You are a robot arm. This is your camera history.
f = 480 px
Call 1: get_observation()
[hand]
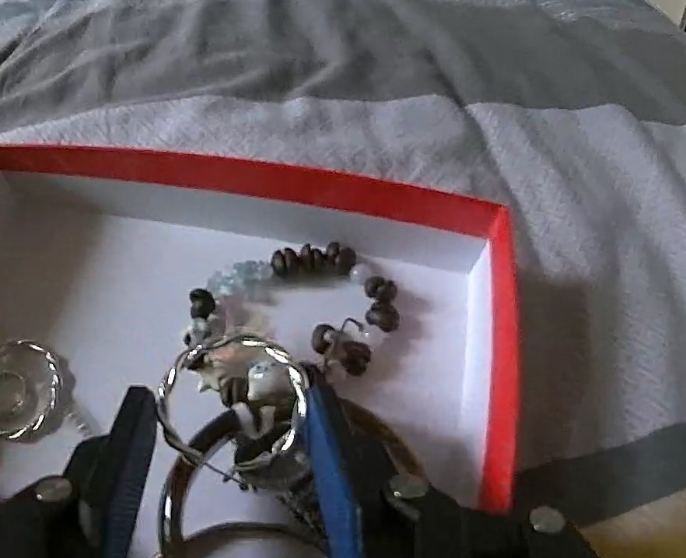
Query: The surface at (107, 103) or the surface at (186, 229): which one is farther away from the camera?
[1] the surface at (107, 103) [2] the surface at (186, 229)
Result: 1
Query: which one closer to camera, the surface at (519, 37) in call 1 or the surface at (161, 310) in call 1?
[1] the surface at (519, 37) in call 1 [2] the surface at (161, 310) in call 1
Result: 2
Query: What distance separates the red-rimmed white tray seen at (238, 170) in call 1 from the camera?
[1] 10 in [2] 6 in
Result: 2
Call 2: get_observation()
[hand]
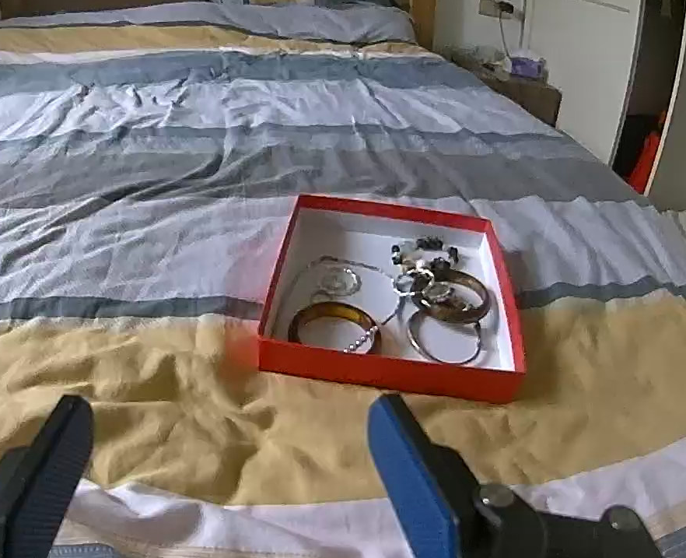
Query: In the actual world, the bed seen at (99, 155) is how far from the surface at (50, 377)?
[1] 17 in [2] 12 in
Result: 1
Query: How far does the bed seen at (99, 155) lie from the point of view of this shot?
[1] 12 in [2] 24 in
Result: 2
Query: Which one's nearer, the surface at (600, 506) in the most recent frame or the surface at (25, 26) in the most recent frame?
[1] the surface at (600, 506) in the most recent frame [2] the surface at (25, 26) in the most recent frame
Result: 1
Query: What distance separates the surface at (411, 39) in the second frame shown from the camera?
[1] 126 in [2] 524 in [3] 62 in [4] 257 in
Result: 3
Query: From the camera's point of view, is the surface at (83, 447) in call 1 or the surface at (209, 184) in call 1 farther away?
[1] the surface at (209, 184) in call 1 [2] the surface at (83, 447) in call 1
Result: 1
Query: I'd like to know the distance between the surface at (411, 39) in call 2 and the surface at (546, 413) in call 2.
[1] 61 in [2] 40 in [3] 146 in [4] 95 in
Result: 1
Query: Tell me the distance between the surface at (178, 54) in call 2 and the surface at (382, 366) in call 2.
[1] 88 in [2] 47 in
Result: 2
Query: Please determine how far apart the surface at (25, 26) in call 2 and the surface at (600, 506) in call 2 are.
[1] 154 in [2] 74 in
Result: 2
